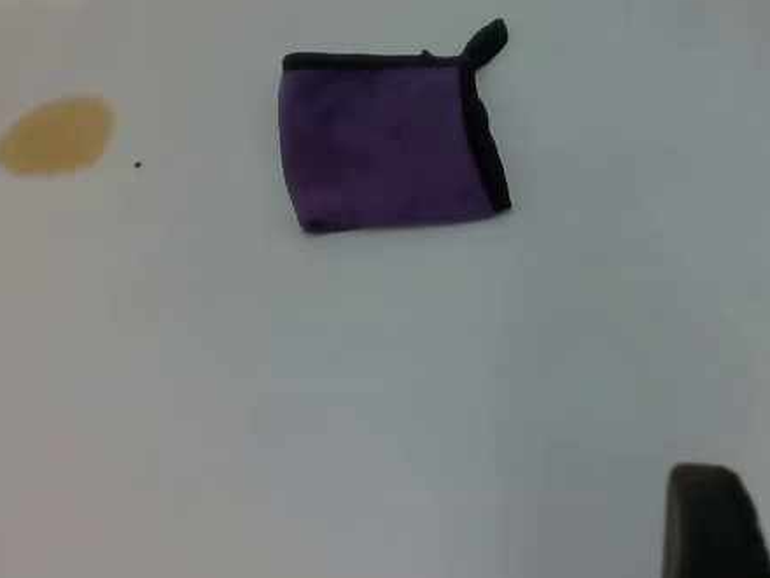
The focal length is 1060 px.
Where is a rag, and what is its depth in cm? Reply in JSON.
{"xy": [394, 148], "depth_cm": 57.9}
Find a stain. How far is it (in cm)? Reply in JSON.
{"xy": [53, 135], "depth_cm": 59.5}
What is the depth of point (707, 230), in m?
0.560
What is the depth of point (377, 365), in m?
0.520
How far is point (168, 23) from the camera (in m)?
0.639
